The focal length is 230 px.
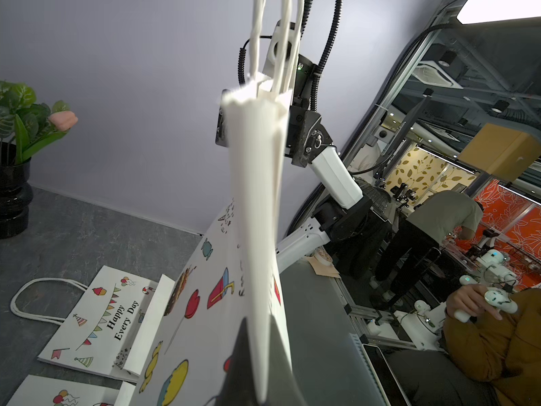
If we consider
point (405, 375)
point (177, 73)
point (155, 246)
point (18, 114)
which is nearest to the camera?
point (18, 114)

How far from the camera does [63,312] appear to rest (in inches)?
16.68

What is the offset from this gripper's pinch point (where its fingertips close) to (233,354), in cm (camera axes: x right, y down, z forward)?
(-0.4, -0.5, -2.4)

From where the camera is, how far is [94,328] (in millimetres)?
429

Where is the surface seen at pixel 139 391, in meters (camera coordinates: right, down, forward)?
(-0.077, 0.103, 0.129)

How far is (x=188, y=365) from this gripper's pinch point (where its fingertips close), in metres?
0.04

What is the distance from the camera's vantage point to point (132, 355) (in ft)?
1.34

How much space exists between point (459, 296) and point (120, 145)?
121.7cm

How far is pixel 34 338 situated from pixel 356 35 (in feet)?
3.24

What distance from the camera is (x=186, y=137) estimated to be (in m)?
0.67

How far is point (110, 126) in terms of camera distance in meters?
0.60

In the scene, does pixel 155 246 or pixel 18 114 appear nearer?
pixel 18 114

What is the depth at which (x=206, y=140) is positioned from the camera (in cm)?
68.9

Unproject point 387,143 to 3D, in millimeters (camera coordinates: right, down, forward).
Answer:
(389, -188, 795)

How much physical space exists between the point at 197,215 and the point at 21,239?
1.461 ft

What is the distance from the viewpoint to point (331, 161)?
43.9 centimetres

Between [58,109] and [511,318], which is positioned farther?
[511,318]

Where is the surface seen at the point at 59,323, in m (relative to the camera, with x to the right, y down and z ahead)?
(-0.404, 0.216, 0.404)

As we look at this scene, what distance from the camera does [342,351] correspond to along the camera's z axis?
2.428 feet

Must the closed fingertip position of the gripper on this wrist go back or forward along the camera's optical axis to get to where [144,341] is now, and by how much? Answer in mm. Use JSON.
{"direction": "forward", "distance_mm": 342}

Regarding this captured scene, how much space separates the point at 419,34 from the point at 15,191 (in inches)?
43.34

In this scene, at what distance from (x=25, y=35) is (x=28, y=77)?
0.09 m

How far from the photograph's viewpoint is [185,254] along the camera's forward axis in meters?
0.70

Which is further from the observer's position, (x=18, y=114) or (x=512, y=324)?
(x=512, y=324)

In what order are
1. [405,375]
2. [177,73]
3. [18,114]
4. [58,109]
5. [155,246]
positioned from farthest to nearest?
[405,375] → [155,246] → [177,73] → [58,109] → [18,114]

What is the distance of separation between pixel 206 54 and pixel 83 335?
0.66m

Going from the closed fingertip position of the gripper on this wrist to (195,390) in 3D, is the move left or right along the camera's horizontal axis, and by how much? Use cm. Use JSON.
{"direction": "left", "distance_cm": 2.4}
